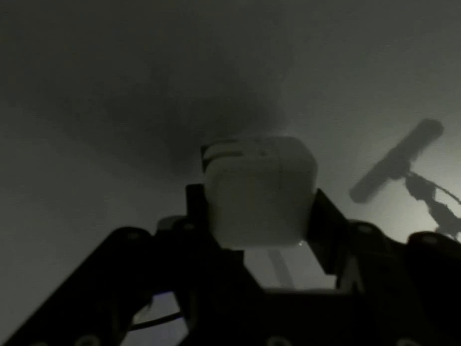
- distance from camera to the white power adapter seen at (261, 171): 0.14 m
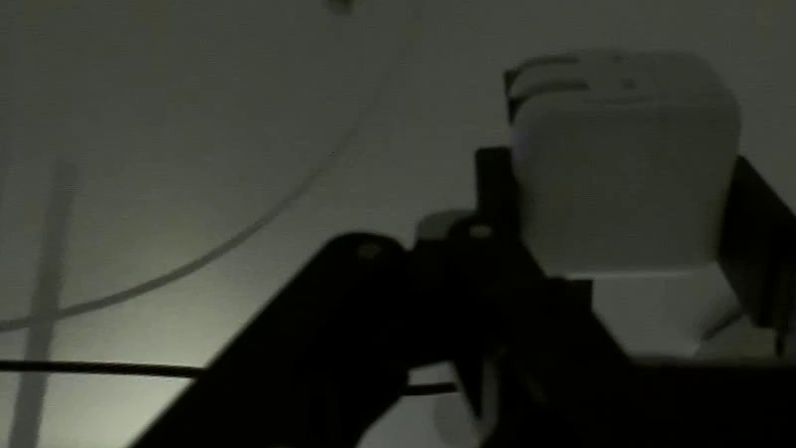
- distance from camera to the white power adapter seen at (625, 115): 0.13 m
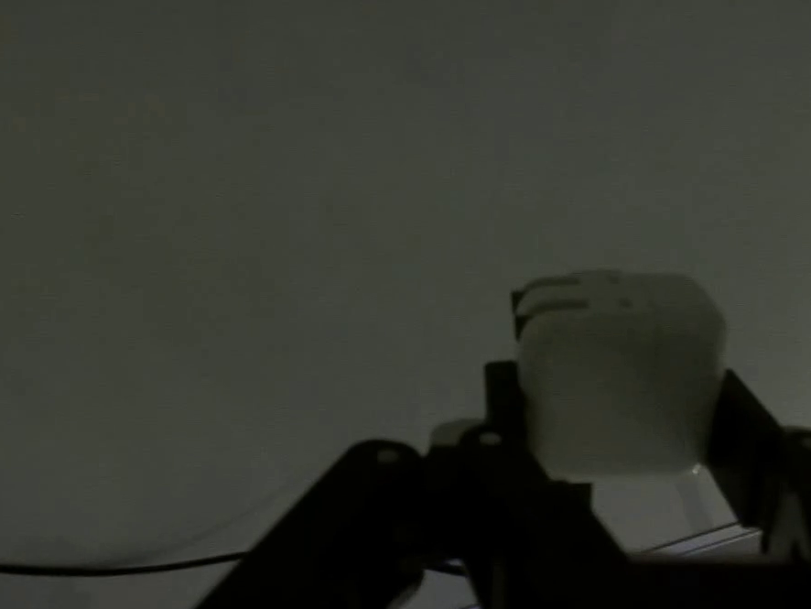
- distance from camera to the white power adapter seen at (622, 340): 0.14 m
